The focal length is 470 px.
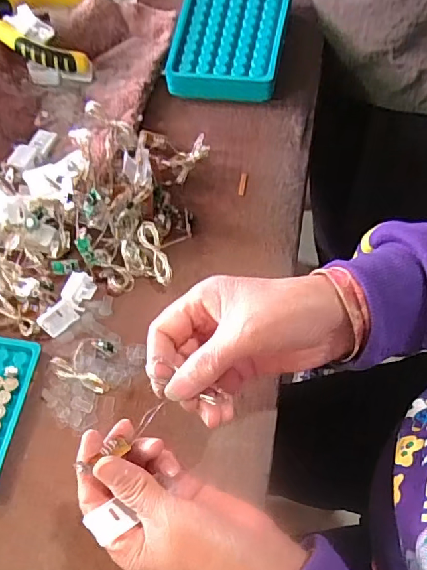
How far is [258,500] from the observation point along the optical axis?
28.6cm

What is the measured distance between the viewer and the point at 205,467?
1.005ft

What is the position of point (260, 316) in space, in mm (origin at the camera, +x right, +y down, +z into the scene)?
(26, 22, 264)

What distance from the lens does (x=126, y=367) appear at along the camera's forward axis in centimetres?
35.9

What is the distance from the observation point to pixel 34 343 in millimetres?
376

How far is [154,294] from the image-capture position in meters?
0.392

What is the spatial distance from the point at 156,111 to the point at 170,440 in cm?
31.8

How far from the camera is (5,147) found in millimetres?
472

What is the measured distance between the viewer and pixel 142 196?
0.413 metres

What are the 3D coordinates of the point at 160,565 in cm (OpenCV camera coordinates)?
(-2.9, 14.8, 21.7)

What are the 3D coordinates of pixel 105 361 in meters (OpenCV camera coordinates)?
(-0.082, 0.065, 0.362)

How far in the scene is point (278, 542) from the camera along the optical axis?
234mm

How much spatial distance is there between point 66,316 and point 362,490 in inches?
16.07

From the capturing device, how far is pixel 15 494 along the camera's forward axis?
0.315 m
